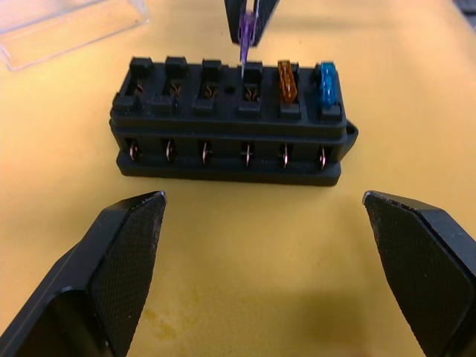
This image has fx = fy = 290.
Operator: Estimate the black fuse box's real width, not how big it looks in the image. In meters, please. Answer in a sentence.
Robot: The estimated width of the black fuse box is 0.048 m.
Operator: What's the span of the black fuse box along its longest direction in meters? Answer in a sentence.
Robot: Judging from the image, the black fuse box is about 0.101 m long.
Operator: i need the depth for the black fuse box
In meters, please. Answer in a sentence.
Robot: The depth of the black fuse box is 0.109 m.
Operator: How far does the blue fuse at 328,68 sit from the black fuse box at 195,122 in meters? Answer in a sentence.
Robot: The real-world distance between the black fuse box at 195,122 and the blue fuse at 328,68 is approximately 0.055 m.
